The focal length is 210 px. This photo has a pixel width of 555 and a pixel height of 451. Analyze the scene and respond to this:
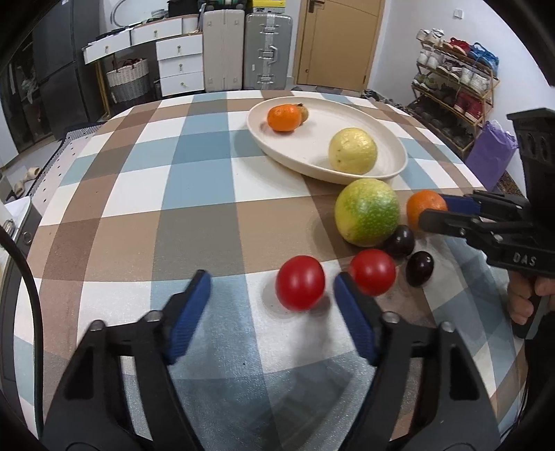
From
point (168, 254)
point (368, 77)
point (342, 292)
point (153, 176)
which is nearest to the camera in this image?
point (342, 292)

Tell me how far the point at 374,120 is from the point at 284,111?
14.7 centimetres

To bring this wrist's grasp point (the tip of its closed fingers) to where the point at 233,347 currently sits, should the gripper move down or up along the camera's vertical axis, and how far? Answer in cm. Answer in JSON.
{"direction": "down", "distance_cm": 4.7}

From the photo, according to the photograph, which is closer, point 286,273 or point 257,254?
point 286,273

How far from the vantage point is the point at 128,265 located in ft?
0.466

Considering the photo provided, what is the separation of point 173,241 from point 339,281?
130 millimetres

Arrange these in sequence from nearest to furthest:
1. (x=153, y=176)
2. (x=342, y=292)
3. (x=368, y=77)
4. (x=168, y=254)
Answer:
1. (x=342, y=292)
2. (x=168, y=254)
3. (x=153, y=176)
4. (x=368, y=77)

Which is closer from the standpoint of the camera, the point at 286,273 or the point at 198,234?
the point at 286,273

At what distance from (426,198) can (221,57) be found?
1.777m

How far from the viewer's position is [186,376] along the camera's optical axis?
9.9cm

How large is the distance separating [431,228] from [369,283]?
6.8 centimetres

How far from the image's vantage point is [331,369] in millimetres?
109

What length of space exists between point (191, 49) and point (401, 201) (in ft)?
5.884

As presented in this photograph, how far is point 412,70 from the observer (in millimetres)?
1410

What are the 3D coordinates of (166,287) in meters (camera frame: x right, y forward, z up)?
(-0.077, 0.137, -0.050)

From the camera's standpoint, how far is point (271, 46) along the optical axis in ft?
4.110

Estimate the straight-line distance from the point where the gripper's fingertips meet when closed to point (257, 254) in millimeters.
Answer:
34

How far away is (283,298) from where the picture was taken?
0.398ft

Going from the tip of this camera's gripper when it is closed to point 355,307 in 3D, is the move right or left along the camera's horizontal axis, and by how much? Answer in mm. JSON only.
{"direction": "right", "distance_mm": 37}

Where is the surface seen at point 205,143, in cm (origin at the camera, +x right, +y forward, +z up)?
(-8.6, 25.7, 9.7)

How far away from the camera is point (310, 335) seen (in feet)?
0.407

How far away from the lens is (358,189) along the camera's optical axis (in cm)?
14.9

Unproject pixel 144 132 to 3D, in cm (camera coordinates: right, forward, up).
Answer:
(-20.2, 27.8, 13.7)

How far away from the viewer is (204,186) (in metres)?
0.205

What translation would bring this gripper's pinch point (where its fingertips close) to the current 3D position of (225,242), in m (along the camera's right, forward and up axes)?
(-0.036, 0.036, 0.015)

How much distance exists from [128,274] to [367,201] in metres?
0.190
